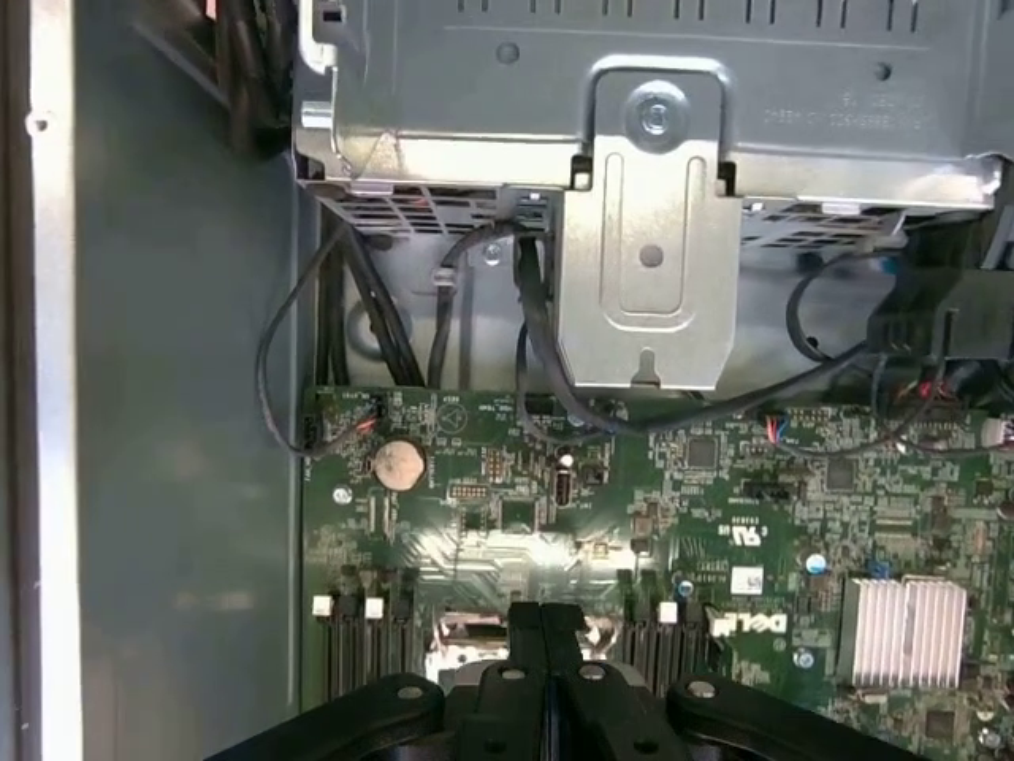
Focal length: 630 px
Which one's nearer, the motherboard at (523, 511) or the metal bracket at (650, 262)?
The metal bracket is the nearer one.
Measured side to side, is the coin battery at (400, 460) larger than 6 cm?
no
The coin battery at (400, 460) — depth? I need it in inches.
Depth: 9.9 in.
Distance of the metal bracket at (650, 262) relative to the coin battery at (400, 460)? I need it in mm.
131 mm
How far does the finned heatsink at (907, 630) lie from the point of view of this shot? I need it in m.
The camera is 0.255 m from the finned heatsink at (907, 630).
